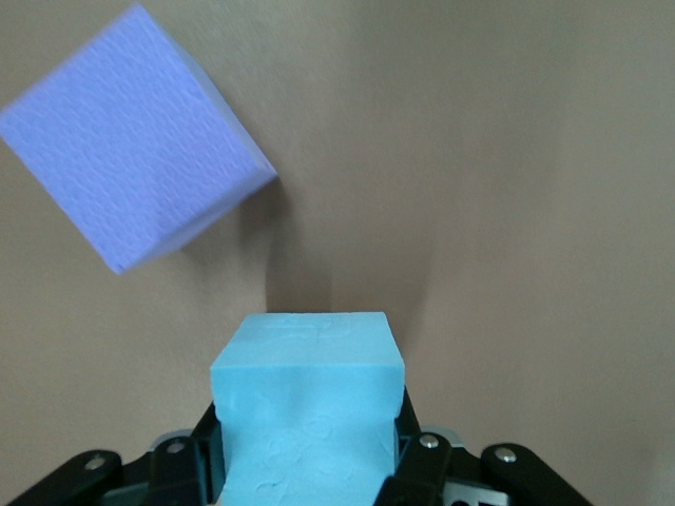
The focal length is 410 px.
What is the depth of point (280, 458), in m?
0.13
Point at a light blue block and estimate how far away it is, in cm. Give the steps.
Location: (308, 385)
Edges: (216, 409), (399, 409)
Size in pixels = 399 - 216 = 183 px
True size ≈ 5.8 cm
Depth = focal length · true size / size in pixels = 410 · 5.8 / 183 = 13.0 cm
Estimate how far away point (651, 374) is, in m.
0.21
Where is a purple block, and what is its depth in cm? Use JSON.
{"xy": [128, 132], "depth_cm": 13.1}
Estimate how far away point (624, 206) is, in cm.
19.6
